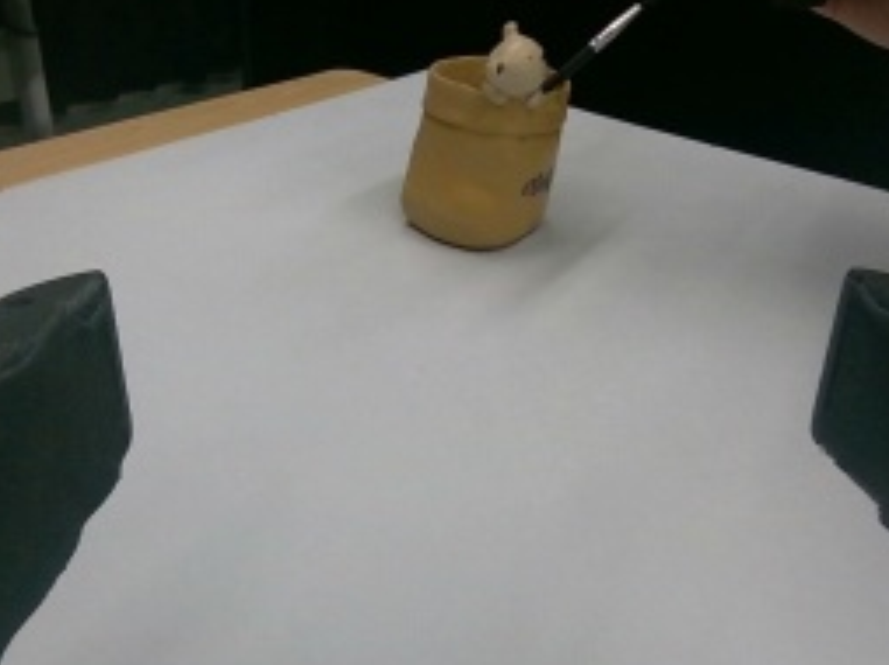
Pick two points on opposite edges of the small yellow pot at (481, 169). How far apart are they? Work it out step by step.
Real size ≈ 7.2 cm
Edge pixels: (413, 139), (554, 170)
Apparent size = √((554 - 413)² + (170 - 139)²) = 144 px
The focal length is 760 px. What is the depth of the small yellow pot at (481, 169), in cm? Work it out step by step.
Depth = focal length · real size / apparent size = 760 · 7.2 / 144 = 38.0 cm
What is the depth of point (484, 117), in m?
0.351
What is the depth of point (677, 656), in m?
0.197
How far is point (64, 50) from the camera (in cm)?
213.0
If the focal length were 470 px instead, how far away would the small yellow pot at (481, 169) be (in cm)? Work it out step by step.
Depth = focal length · real size / apparent size = 470 · 7.2 / 144 = 23.5 cm
